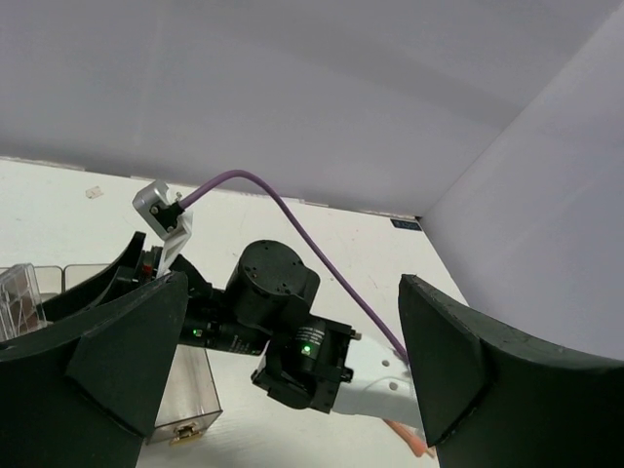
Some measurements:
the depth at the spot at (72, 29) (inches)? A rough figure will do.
In camera coordinates, the spot at (72, 29) has a depth of 21 inches.
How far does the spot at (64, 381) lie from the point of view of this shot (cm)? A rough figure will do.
The estimated depth of the spot at (64, 381) from the camera is 8 centimetres.
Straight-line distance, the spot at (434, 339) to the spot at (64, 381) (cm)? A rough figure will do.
The distance separating the spot at (434, 339) and the spot at (64, 381) is roughly 9 centimetres.
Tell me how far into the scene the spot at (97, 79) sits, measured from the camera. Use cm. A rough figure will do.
Looking through the camera, the spot at (97, 79) is about 59 centimetres away.
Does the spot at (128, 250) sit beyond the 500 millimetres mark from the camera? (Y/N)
N.
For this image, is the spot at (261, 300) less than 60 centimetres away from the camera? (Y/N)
Y.
